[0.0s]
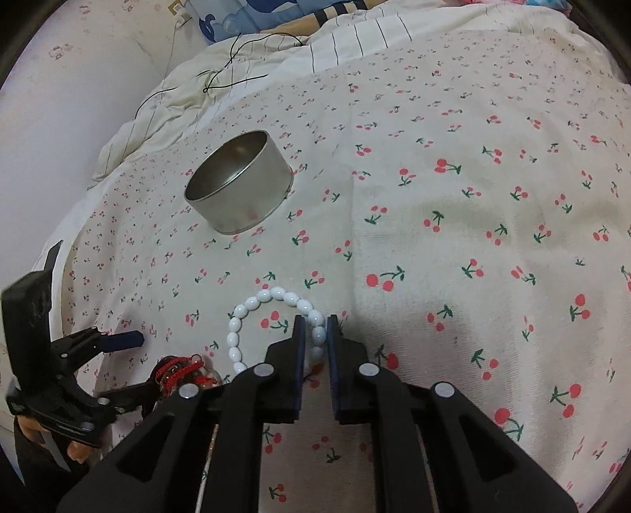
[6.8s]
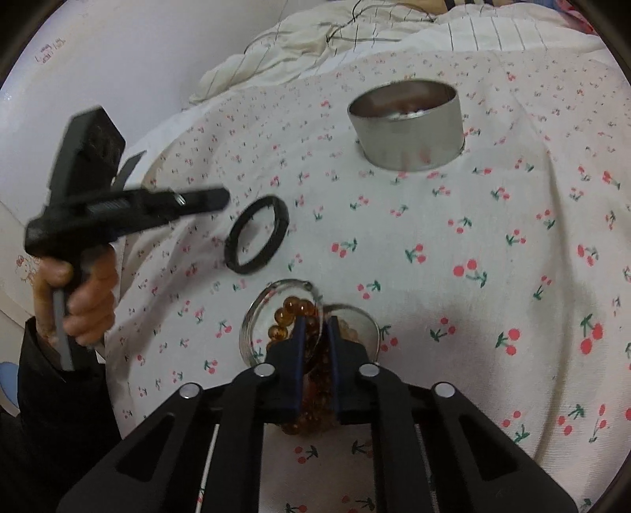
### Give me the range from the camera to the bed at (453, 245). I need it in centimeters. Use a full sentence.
The image puts the bed at (453, 245) at a depth of 11.6 centimeters.

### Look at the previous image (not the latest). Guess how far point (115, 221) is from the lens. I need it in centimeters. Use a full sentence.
In camera coordinates, point (115, 221) has a depth of 37.8 centimeters.

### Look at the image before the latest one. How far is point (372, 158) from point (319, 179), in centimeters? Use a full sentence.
The distance separating point (372, 158) and point (319, 179) is roughly 4.5 centimeters.

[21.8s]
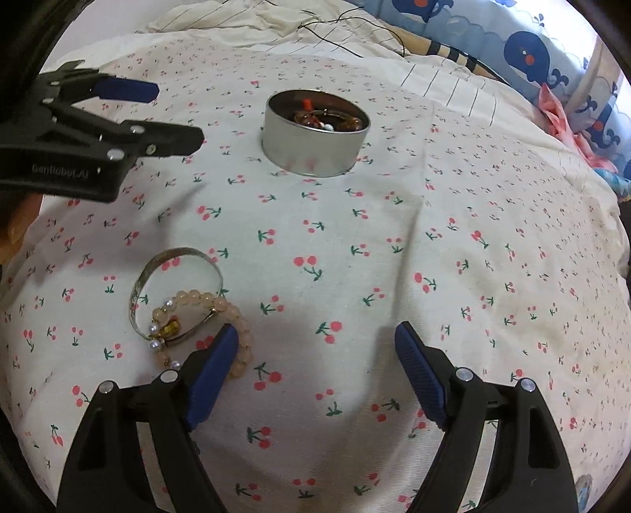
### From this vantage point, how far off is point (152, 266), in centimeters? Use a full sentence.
The range from the camera to point (152, 266) is 13.3 centimeters.

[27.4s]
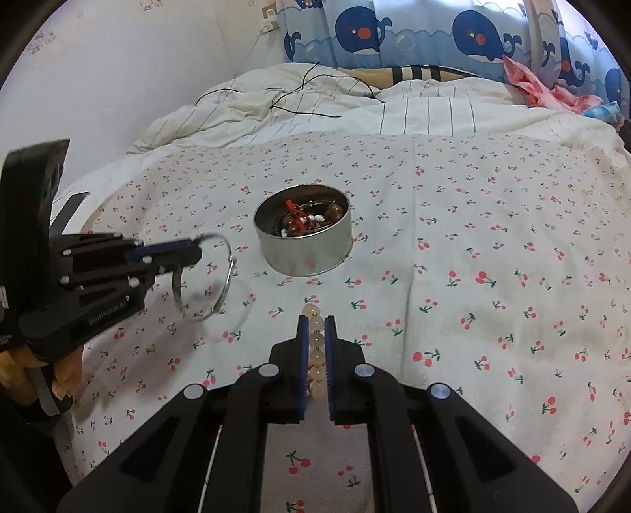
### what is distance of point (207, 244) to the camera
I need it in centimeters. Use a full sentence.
Along the camera's viewing axis, point (207, 244) is 28.8 centimeters out.

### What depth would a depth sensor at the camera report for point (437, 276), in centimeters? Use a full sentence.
Relative to the camera, point (437, 276) sits at a depth of 17.6 centimeters.

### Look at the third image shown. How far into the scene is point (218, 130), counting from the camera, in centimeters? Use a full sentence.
The distance from the camera to point (218, 130) is 21.0 centimeters.

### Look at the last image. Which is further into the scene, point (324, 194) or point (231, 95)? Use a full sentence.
Ranking point (324, 194) and point (231, 95) by depth, the farther comes out as point (231, 95).

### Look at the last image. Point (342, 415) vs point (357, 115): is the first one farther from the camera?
no

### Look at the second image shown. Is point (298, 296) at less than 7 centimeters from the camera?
no

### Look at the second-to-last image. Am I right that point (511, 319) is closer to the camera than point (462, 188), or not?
yes

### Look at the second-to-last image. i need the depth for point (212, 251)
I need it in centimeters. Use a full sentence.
From where the picture was taken, point (212, 251) is about 14.4 centimeters away.

